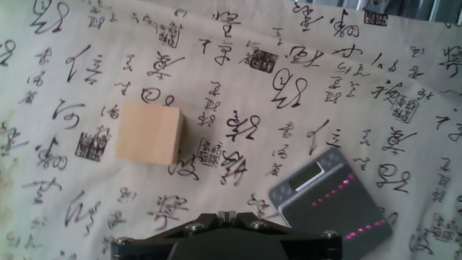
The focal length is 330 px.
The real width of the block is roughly 6 centimeters.
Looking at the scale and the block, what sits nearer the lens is the block.
